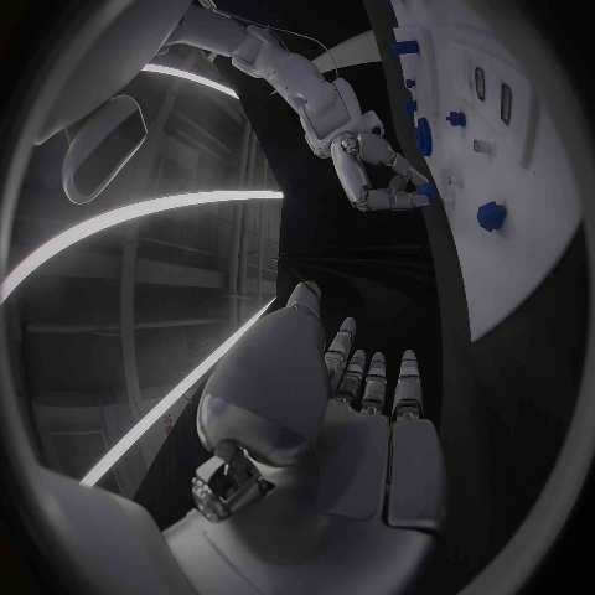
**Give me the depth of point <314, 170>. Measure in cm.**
Approx. 143.5 cm

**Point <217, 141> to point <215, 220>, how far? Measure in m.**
Approx. 1.227 m

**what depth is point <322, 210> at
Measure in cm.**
Approx. 137.2 cm

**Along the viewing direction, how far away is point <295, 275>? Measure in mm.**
Approx. 1272 mm

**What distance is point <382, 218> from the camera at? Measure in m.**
Approx. 1.046 m

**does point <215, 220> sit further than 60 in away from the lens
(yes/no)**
Yes

